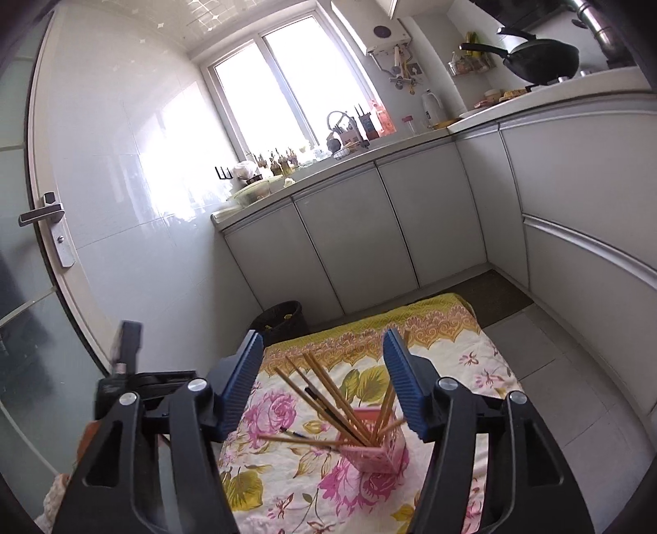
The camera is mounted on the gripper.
Query: If you stretched a string from the point at (222,141) straight to the point at (354,284), how long would it be? Roughly is fine. Reply in plain English.
Result: A string stretched from the point at (222,141) to the point at (354,284) would measure 4 feet.
Query: Please tell me the depth of the point at (245,175) as seen from the camera. Roughly is fine. Reply in plain English.
Result: In this image, the depth of the point at (245,175) is roughly 5 feet.
Query: From this vantage point, how far off is the point at (222,141)? Roughly is fine. Reply in plain English.
Result: In this image, the depth of the point at (222,141) is roughly 5 feet.
Query: What distance is the point at (503,239) from the camera at? Roughly is fine. Reply in plain English.
Result: The point at (503,239) lies at roughly 3 feet from the camera.
Query: Does the camera see the point at (292,420) at a greater distance than the point at (348,67)? Answer yes or no.
Result: No.
Query: Now find how far the point at (405,95) is from the point at (292,420). Roughly is fine. Reply in plain English.
Result: From the point at (292,420) to the point at (405,95) it is 6 feet.
Query: Guess how far the point at (405,95) is from the lens. Roughly is fine. Reply in plain English.
Result: The depth of the point at (405,95) is 4 feet.
